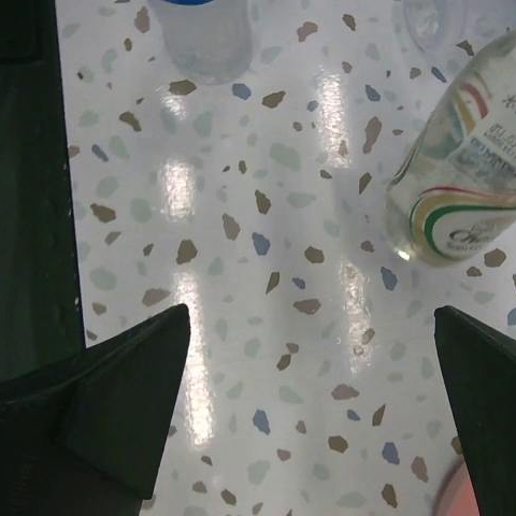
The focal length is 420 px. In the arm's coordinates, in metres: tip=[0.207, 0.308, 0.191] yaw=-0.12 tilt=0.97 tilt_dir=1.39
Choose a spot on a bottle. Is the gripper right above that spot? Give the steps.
Bottle: at (206, 32)
Spot straight below the gripper: (291, 307)
Gap right in the picture ≈ -0.058 m
Gap up in the picture ≈ 0.172 m
Picture right, in the arm's axes = (cos(yaw), sin(yaw)) = (cos(-0.12), sin(-0.12)) = (0.993, -0.120)
Picture up, in the arm's axes = (-sin(yaw), cos(yaw)) = (0.120, 0.993)
Move = gap right × picture right + gap up × picture up = -0.058 × (0.993, -0.120) + 0.172 × (0.120, 0.993) = (-0.037, 0.178) m
New position = tip + move = (0.207, 0.308) + (-0.037, 0.178) = (0.170, 0.486) m
Length of the move = √((-0.037)² + 0.178²) = 0.182 m
Lined up (within 0.02 m)? 0.182 ≥ 0.02, so no
